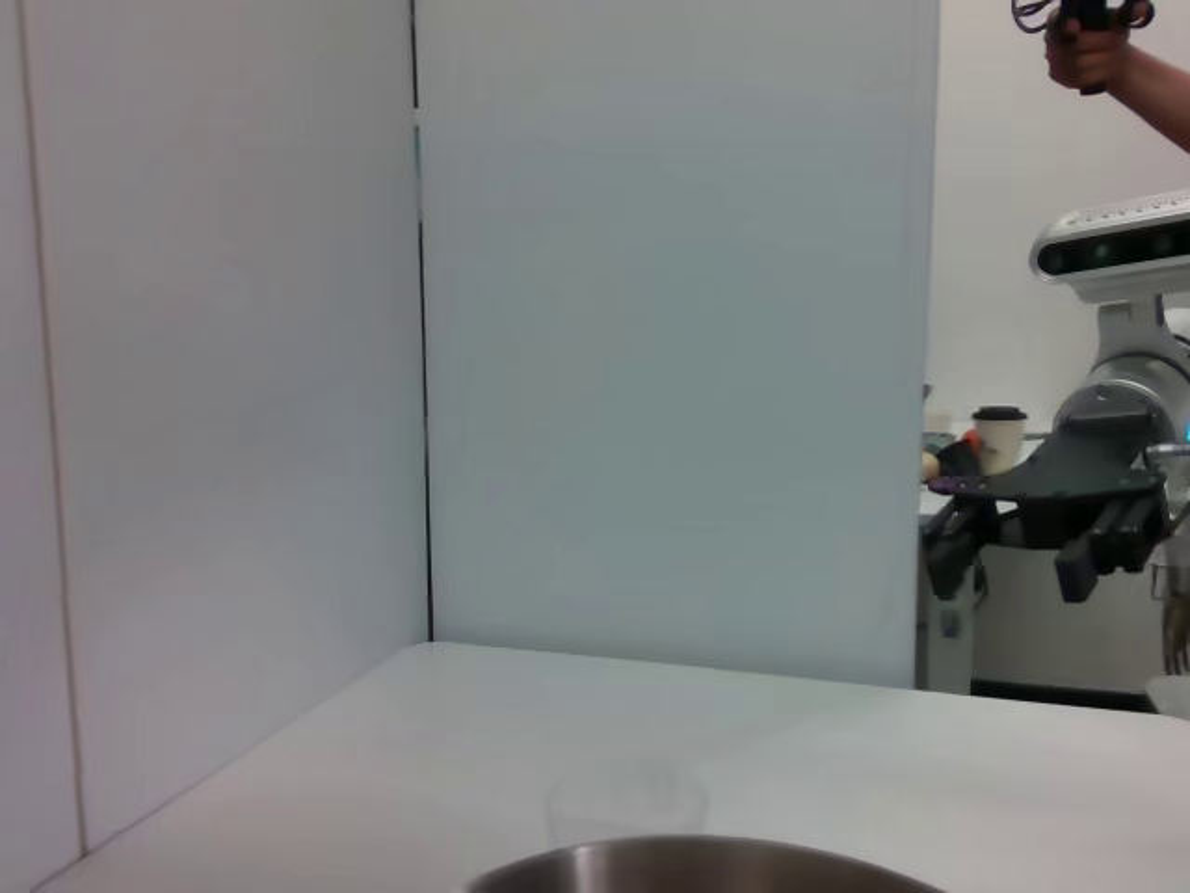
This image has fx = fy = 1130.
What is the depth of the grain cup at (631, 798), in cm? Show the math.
Real size ≈ 9.5 cm
Edges: (547, 808), (706, 791)
Apparent size = √((706 − 547)² + (808 − 791)²) = 160 px
Distance from the camera = focal length × real size / apparent size = 1130 × 9.5 / 160 = 67.1 cm
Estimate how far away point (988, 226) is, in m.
2.625
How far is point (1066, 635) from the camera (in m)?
2.736
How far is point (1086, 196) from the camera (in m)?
2.551
